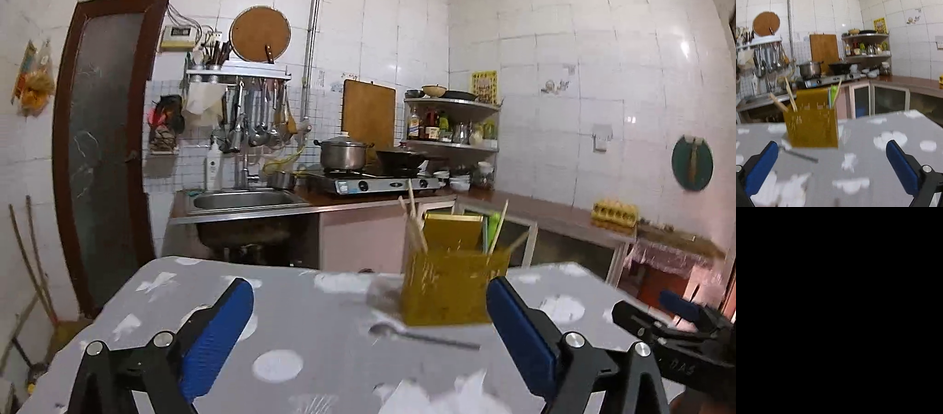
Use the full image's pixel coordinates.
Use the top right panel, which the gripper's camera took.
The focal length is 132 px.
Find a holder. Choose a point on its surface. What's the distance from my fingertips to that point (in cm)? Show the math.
Where the fingertips would meet: pixel (832, 138), depth ≈ 12.9 cm
Holder: pixel (813, 128), depth ≈ 36.8 cm
Ahead = object depth − fingertip depth = 36.8 − 12.9 = 23.9 cm
Right of the fingertips ≈ -5.3 cm
Down from the fingertips ≈ 3.6 cm
Straight-line distance = √(ahead² + right² + down²) = √(23.9² + (-5.3)² + 3.6²) = 24.7 cm
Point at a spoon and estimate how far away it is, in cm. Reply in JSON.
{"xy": [799, 154], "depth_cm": 35.8}
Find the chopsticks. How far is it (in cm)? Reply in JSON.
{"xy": [791, 96], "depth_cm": 42.3}
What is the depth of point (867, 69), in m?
2.019
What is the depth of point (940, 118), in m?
0.903
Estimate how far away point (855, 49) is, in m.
1.863
